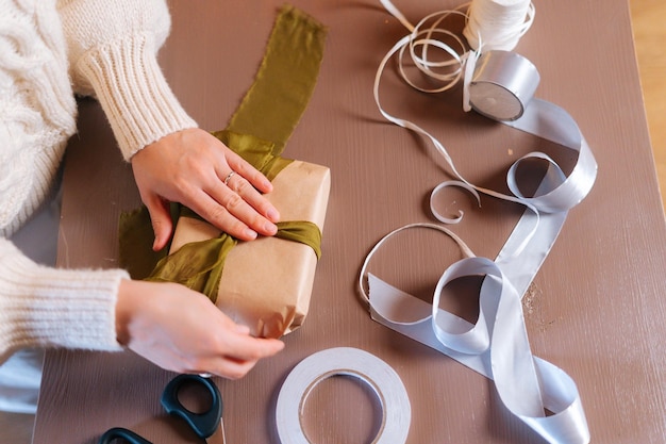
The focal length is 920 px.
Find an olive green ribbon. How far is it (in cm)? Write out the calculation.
Position in the image: (253, 146)
Opposite edges: (172, 280), (321, 25)
Apparent size = √((321 − 172)² + (280 − 25)²) = 295 px
Actual size ≈ 35.3 cm
Distance = focal length × actual size ÷ apparent size = 920 × 35.3 ÷ 295 = 110.1 cm
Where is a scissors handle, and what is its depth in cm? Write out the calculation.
Position in the image: (192, 417)
Opposite edges: (169, 382), (217, 426)
Apparent size = √((217 − 169)² + (426 − 382)²) = 65 px
Actual size ≈ 6.7 cm
Distance = focal length × actual size ÷ apparent size = 920 × 6.7 ÷ 65 = 94.8 cm
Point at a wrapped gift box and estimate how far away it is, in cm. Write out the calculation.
Position in the image: (270, 261)
Opposite edges: (243, 323), (309, 163)
Apparent size = √((309 − 243)² + (323 − 163)²) = 173 px
Actual size ≈ 18.1 cm
Distance = focal length × actual size ÷ apparent size = 920 × 18.1 ÷ 173 = 96.3 cm
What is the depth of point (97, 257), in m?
1.027
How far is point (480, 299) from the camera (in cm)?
100.0
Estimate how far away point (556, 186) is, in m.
1.039
